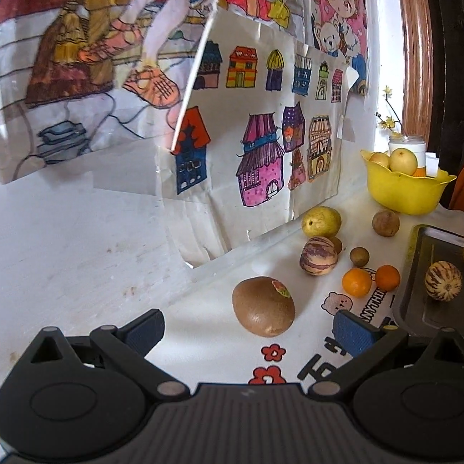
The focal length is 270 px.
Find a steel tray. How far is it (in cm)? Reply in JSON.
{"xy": [461, 313], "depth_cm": 25.0}
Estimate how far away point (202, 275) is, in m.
0.31
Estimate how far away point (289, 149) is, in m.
0.33
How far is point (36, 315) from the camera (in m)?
0.17
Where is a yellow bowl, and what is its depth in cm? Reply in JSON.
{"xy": [399, 192], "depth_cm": 44.2}
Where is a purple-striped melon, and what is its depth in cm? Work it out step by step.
Pixel: (318, 258)
Edge pixels: (308, 272), (330, 240)
Size in pixels = √((330 - 308)² + (272 - 240)²) = 39 px
Physical size ≈ 4.7 cm
Depth = focal length · physical size / size in pixels = 270 · 4.7 / 39 = 32.5 cm
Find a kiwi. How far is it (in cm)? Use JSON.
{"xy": [263, 305], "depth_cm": 22.5}
